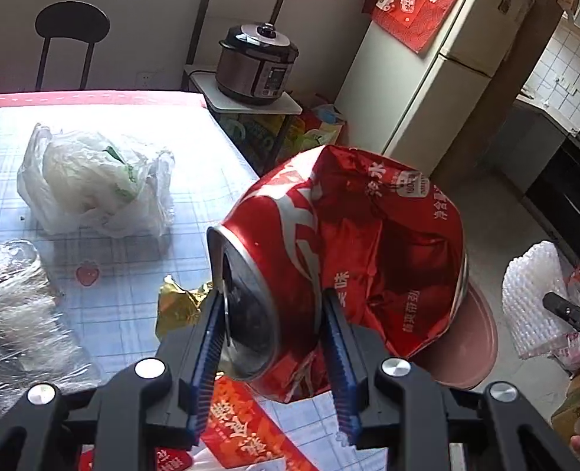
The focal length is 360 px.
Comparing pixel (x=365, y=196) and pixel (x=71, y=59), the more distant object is pixel (x=71, y=59).
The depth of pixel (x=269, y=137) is 62.7 inches.
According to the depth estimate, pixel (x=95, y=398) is 2.6 inches from the camera.
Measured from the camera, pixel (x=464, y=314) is 22.9 inches away.
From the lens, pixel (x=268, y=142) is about 63.1 inches away.
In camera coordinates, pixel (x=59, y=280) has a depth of 12.1 inches.
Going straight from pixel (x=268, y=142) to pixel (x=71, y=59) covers 36.8 inches.
